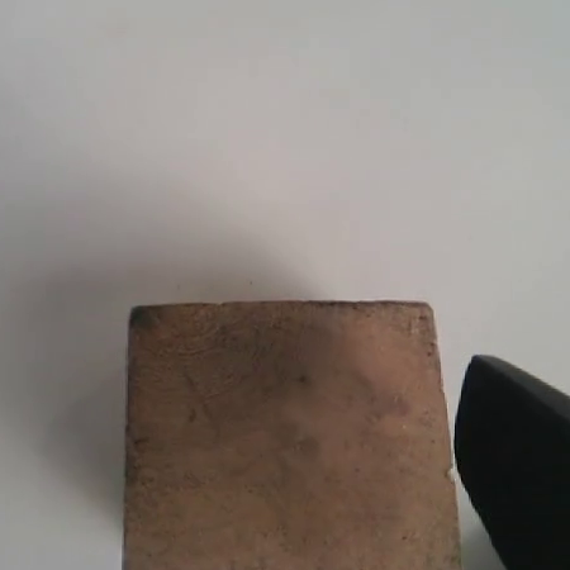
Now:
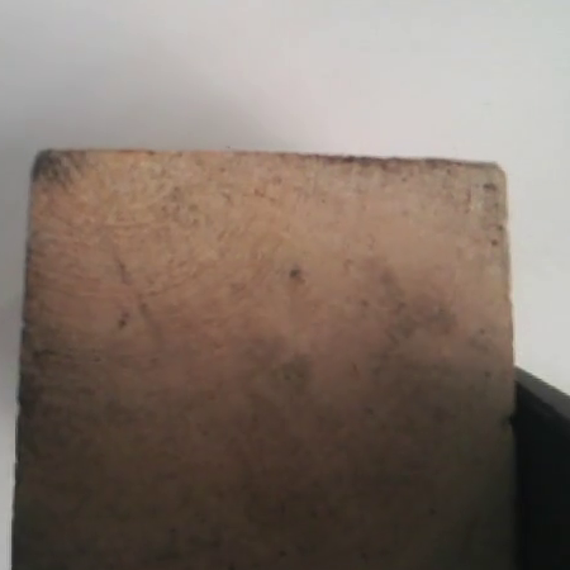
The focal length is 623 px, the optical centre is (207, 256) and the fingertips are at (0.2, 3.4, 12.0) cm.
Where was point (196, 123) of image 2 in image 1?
[224, 256]
